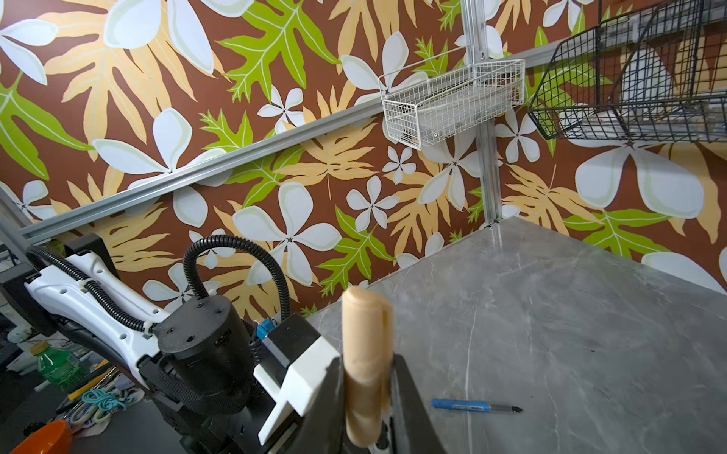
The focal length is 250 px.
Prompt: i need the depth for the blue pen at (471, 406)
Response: approximately 0.371 metres

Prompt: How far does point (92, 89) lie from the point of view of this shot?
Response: approximately 0.453 metres

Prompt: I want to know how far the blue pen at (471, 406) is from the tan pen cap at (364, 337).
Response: approximately 0.396 metres

